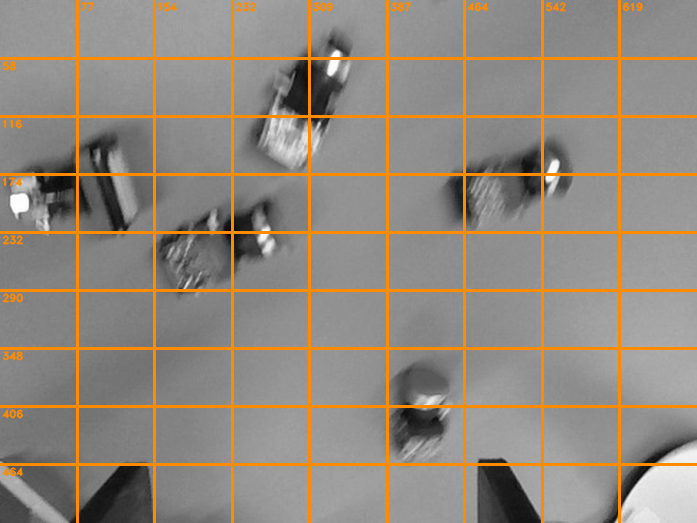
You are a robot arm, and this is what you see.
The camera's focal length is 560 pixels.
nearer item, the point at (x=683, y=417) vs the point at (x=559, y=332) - the point at (x=559, y=332)
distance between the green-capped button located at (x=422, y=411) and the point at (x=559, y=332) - 14.1 centimeters
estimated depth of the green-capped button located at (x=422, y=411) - 43.7 centimeters
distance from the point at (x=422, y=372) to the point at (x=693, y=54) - 31.1 centimeters
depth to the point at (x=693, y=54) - 40.7 centimeters
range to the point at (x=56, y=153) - 31.4 centimeters
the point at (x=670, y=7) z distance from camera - 38.7 centimeters
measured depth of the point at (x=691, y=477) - 55.6 centimeters
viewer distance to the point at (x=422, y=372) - 43.5 centimeters
